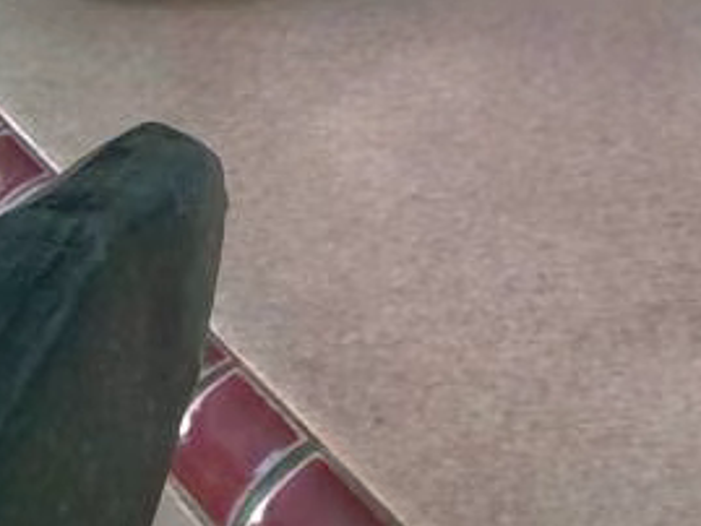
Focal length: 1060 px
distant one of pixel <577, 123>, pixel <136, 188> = pixel <577, 123>
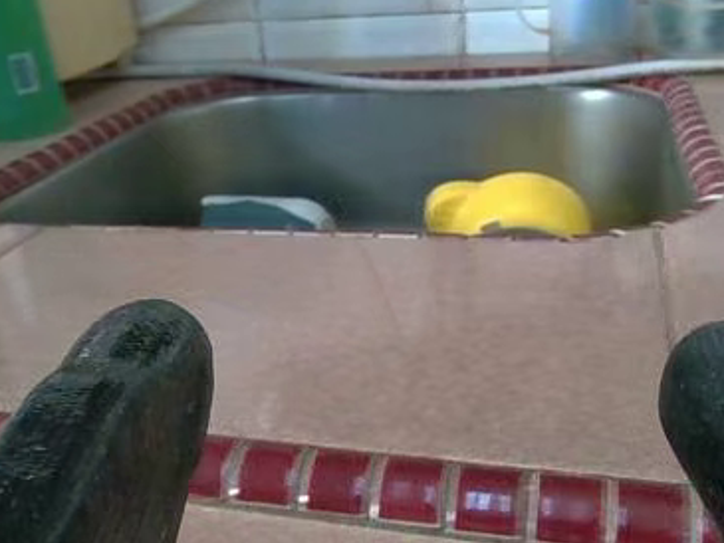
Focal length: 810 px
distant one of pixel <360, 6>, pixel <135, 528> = pixel <360, 6>
